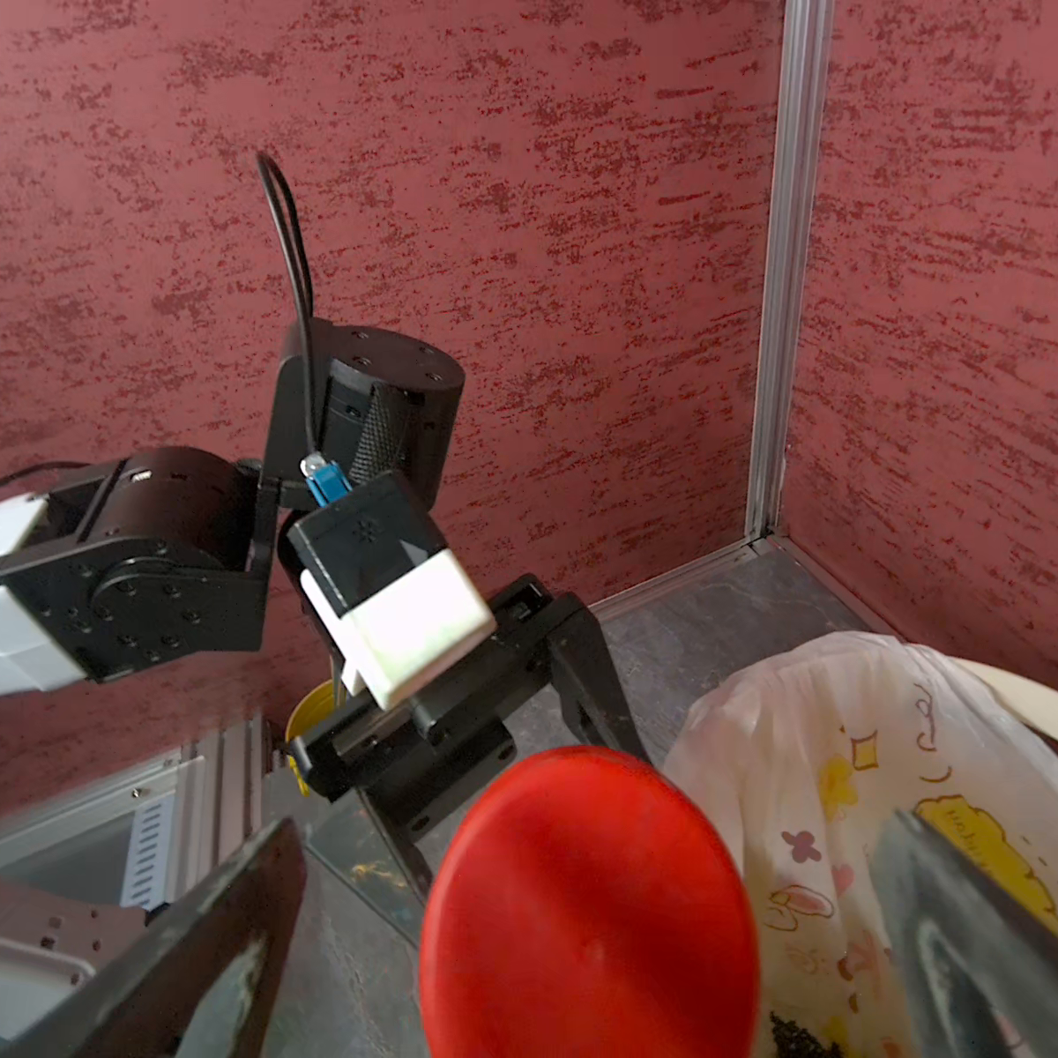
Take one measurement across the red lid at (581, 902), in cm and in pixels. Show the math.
Physical size ≈ 6.0 cm
Edges: (428, 902), (747, 902)
Apparent size = 747 − 428 = 319 px
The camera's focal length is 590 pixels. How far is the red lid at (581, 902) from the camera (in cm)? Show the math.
Depth = focal length × physical size / apparent size = 590 × 6.0 / 319 = 11.1 cm
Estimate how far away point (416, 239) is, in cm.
53.2
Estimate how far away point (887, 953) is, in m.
0.354
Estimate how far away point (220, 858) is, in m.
0.595
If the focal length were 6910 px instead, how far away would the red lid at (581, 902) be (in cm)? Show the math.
Depth = focal length × physical size / apparent size = 6910 × 6.0 / 319 = 130.0 cm
